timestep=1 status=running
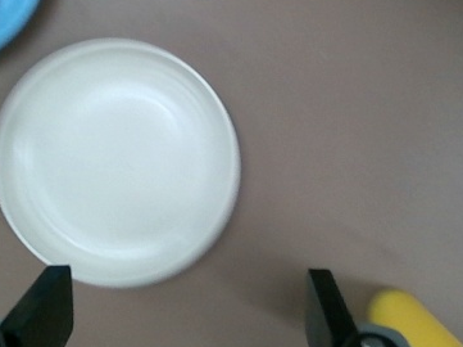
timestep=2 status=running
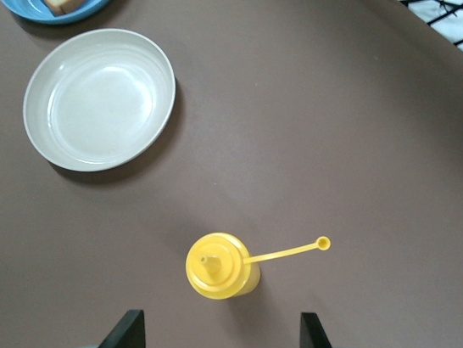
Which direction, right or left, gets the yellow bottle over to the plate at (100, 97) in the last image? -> left
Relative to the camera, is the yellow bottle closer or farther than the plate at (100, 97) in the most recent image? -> closer
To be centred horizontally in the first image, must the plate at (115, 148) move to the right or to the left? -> right
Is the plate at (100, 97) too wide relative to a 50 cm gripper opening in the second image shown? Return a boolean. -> false
